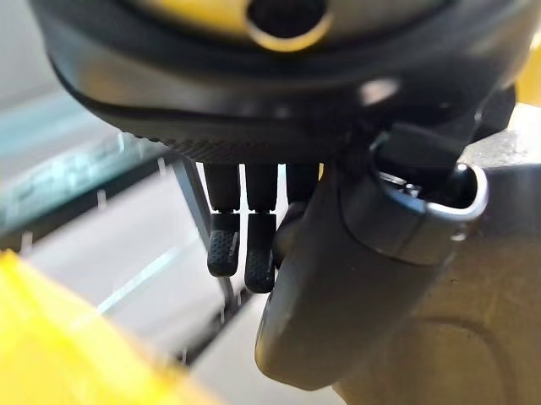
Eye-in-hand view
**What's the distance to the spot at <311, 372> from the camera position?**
approx. 3.3 in

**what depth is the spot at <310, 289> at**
approx. 2.6 in

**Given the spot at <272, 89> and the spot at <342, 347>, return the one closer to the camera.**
the spot at <272, 89>

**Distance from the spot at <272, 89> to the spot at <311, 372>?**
approx. 3.3 in

